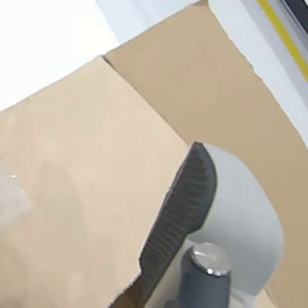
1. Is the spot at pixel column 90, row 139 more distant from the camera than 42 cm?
No
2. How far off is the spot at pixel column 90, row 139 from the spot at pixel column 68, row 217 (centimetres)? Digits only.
5.3
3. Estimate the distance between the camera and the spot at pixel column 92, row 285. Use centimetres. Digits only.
19.3
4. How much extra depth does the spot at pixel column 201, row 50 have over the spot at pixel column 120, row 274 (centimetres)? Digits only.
11.0
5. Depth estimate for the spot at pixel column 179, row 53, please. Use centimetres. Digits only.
29.8
